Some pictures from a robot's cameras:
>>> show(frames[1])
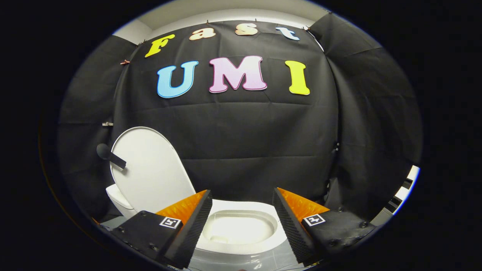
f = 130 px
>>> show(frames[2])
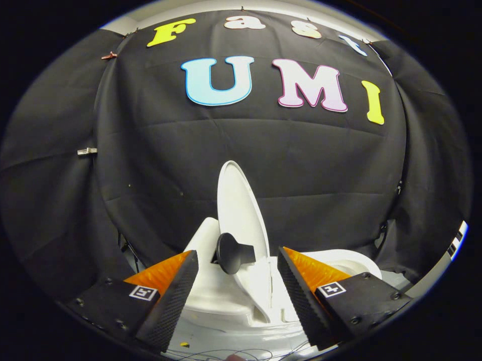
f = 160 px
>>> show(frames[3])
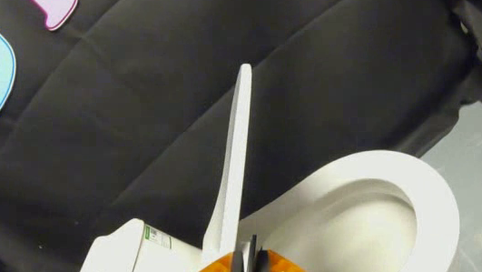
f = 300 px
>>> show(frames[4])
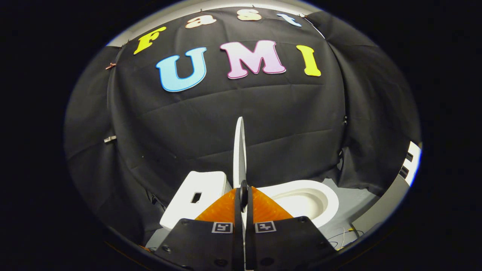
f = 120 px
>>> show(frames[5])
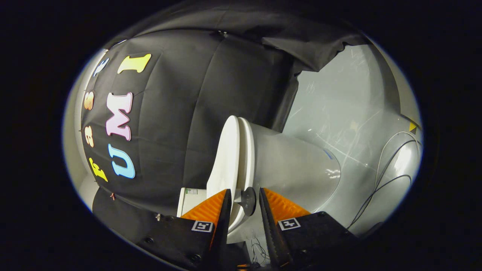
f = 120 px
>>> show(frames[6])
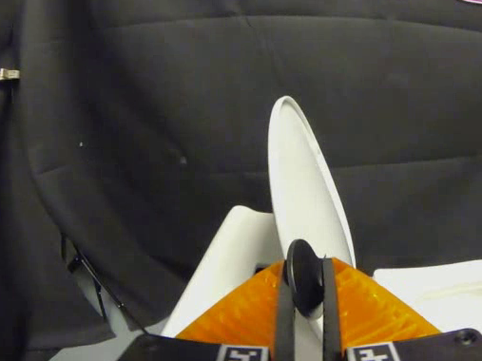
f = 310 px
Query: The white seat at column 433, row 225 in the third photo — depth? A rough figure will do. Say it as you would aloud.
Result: Twelve inches.
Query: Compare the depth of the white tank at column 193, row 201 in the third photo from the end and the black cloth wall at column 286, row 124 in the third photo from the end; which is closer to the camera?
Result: The white tank.
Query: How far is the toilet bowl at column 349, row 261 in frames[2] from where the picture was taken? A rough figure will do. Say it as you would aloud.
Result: Nineteen inches.
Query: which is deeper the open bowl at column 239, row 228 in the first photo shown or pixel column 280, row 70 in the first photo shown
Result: Pixel column 280, row 70 in the first photo shown.
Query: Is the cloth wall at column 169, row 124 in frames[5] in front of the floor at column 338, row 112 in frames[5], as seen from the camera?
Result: No.
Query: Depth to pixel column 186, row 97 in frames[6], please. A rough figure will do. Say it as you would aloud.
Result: Twenty-six inches.
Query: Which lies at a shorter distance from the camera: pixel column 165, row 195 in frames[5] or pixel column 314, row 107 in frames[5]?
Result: Pixel column 314, row 107 in frames[5].
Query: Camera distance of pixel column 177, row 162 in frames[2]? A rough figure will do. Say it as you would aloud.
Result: Twenty-seven inches.
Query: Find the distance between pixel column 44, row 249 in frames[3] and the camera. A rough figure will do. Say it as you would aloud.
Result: Thirty-two inches.
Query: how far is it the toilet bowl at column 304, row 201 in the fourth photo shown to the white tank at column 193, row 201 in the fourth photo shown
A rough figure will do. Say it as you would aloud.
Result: Twenty-two inches.
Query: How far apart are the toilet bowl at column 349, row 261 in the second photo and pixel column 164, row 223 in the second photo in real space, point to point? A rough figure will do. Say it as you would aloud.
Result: Thirty-six inches.
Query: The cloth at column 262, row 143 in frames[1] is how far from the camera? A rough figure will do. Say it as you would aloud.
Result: Thirty inches.
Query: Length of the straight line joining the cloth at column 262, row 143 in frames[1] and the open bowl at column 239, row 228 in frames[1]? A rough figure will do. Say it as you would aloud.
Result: Twenty-two inches.
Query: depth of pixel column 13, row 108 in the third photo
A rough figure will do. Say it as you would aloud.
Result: Twenty-five inches.
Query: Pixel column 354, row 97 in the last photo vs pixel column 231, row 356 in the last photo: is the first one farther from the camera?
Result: Yes.
